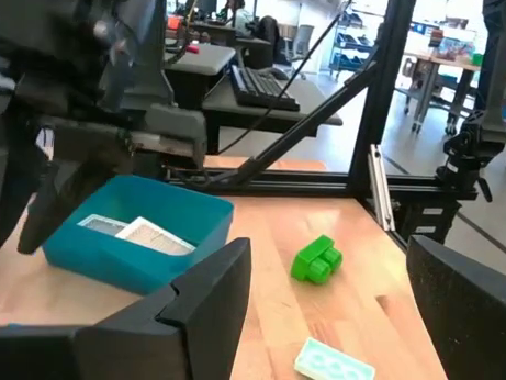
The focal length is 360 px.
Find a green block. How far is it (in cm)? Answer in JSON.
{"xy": [318, 258], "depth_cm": 42.1}
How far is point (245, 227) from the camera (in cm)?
50.5
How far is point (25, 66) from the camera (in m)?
0.191
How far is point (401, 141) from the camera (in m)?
3.914
